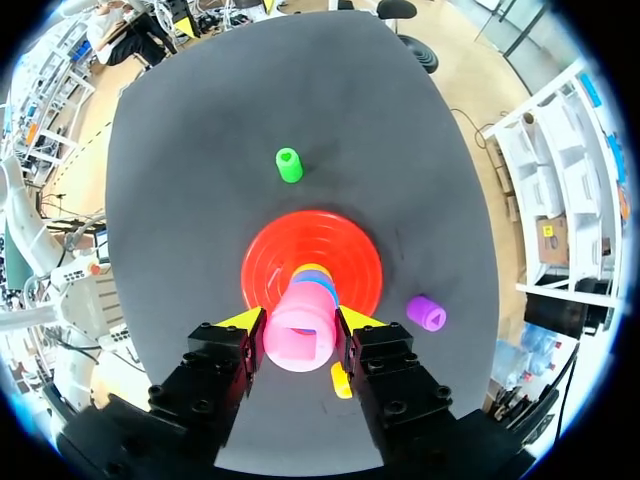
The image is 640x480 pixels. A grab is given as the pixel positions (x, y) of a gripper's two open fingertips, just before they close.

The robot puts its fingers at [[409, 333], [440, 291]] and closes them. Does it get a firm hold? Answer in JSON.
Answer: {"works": true}

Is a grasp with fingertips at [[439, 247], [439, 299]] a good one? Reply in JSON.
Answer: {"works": false, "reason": "finger_hits_object"}

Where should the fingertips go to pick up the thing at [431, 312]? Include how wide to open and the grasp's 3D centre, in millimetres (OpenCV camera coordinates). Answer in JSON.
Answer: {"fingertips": [[413, 329], [435, 294]], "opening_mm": 53, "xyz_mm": [148, 100, 225]}

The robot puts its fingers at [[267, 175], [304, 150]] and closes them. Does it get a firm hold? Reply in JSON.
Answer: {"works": true}

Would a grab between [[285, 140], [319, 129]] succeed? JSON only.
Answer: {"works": false, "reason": "misses"}

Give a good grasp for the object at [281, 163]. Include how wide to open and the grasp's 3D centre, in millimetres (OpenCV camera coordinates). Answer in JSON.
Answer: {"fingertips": [[272, 174], [308, 162]], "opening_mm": 45, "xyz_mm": [-20, -77, 241]}

